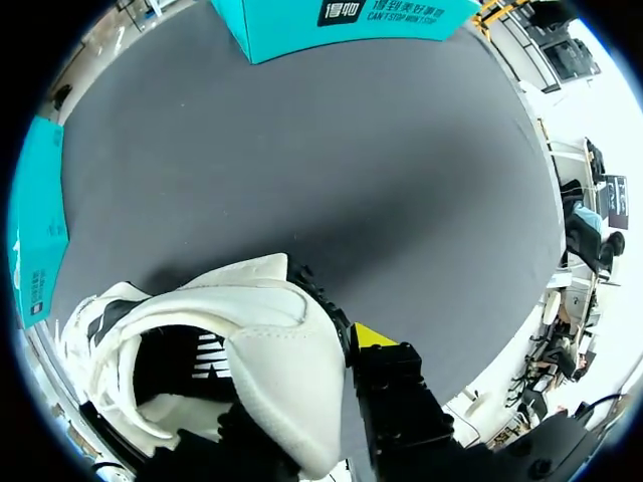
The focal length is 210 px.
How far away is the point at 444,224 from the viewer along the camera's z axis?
0.247m

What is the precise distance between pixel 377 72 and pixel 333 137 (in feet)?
0.413

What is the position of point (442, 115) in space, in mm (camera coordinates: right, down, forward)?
(150, -187, 231)

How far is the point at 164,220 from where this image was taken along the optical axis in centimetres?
17.3

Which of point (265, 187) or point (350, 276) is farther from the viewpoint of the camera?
point (350, 276)

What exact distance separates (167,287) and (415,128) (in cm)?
35.8

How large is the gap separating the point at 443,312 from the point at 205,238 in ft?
1.036

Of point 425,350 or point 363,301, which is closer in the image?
point 363,301

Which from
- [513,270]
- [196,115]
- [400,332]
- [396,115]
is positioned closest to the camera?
[196,115]

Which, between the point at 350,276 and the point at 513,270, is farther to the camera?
the point at 513,270

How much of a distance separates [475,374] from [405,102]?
51.3 centimetres

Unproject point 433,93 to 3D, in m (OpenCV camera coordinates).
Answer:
(0.140, -0.224, 0.225)

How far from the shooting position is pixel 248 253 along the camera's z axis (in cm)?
20.0

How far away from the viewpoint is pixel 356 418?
0.260 meters

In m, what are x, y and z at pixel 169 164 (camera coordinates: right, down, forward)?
(-0.188, -0.093, 0.166)

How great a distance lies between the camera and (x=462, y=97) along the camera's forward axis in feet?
0.777

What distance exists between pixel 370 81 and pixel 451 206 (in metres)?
0.195

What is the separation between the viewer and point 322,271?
0.219 metres

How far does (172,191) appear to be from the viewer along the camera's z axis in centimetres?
17.2

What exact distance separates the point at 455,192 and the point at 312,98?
8.48 inches

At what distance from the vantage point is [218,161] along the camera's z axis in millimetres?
181

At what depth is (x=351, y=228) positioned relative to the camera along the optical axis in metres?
0.221

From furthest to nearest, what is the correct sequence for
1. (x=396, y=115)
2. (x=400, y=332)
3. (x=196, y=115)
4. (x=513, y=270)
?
(x=513, y=270)
(x=400, y=332)
(x=396, y=115)
(x=196, y=115)
